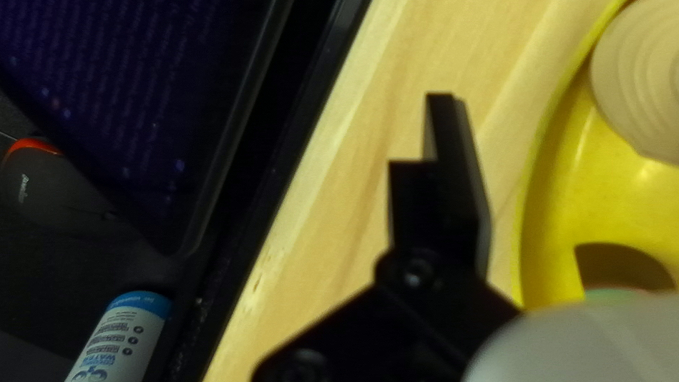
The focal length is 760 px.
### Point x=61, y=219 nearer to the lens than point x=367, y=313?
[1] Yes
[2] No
[2]

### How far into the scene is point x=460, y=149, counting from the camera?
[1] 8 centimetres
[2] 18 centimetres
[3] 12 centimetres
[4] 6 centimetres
[3]

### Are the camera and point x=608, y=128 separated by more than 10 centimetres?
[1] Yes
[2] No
[1]

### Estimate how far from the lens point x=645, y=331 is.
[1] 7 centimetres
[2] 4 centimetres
[1]

